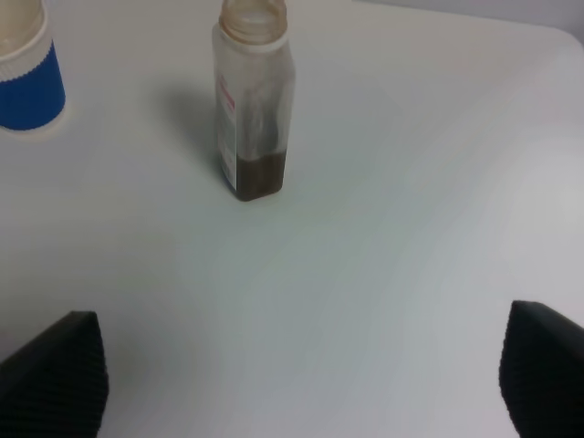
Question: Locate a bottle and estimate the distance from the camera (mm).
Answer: (254, 110), 342mm

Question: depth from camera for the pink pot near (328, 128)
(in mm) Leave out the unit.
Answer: not in this picture

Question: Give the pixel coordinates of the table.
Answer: (410, 201)

